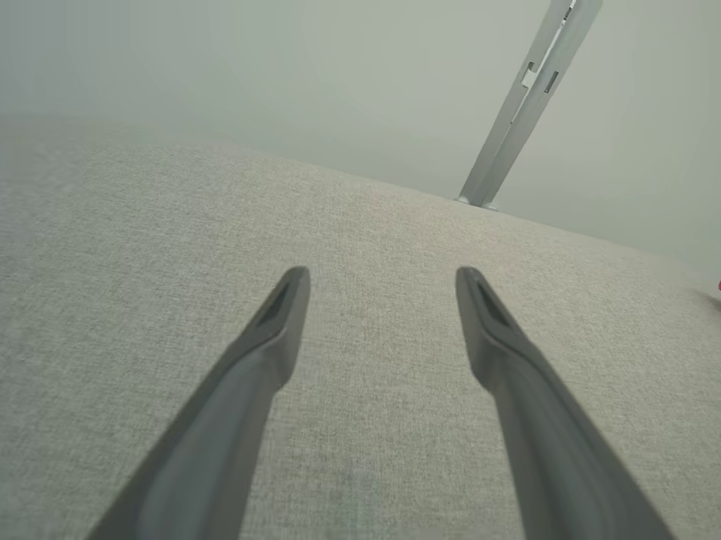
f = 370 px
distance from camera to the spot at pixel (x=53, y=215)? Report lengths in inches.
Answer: Looks like 9.1 inches.
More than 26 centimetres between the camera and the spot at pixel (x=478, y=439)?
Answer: no
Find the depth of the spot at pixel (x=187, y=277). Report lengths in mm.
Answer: Roughly 218 millimetres from the viewpoint.
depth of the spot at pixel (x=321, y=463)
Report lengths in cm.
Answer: About 16.3 centimetres from the camera.
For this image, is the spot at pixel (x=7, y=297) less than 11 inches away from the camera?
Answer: yes
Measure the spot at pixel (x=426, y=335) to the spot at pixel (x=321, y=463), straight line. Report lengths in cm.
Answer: About 10.0 centimetres.
